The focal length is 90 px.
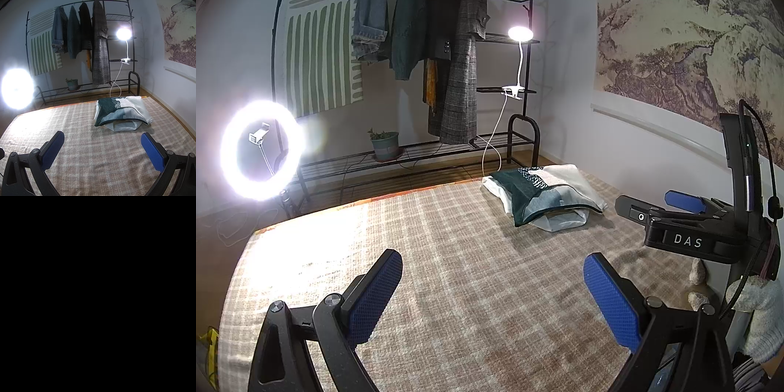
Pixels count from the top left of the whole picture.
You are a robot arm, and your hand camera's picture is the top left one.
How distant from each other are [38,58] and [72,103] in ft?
2.598

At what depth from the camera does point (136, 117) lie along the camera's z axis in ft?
1.256

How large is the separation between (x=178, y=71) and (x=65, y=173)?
121.1 centimetres

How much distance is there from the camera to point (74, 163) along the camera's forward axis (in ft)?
0.819

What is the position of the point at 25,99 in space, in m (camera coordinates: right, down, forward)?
(-0.601, -0.003, 0.590)

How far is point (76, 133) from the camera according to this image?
379mm

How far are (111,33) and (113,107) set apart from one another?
1319 millimetres

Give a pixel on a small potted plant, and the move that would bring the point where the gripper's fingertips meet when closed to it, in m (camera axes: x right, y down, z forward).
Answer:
(72, 84), offset (-0.328, -0.213, 0.980)

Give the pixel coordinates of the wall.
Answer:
(184, 98)

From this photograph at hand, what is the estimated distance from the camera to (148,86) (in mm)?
1415

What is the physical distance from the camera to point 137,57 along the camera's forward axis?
1423mm

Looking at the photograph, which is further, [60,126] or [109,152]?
[60,126]

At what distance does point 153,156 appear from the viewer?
66mm

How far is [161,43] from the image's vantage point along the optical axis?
2.720 feet

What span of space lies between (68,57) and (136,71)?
1.179m

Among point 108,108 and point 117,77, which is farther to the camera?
point 117,77

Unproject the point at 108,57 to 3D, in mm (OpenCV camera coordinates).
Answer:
(122, -485, 1043)

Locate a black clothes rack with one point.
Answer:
(108, 50)

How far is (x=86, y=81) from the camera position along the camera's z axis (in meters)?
1.548

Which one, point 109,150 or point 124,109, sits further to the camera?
point 124,109
